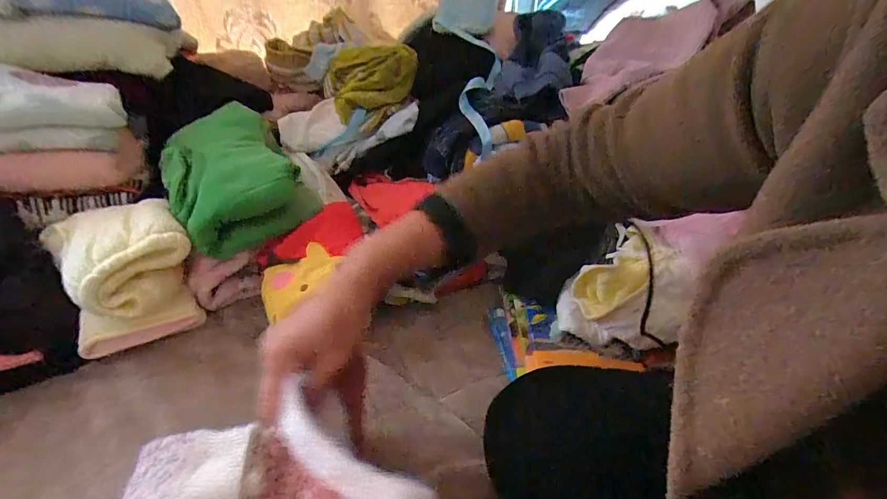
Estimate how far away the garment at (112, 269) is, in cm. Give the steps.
Endpoints: (105, 207), (149, 342)
Physical span ≈ 17.5 cm
Span in pixels = √((149 - 105)² + (342 - 207)²) = 142 px
Focal length ≈ 400 px
Depth = focal length × physical span / span in pixels = 400 × 17.5 / 142 = 49.3 cm
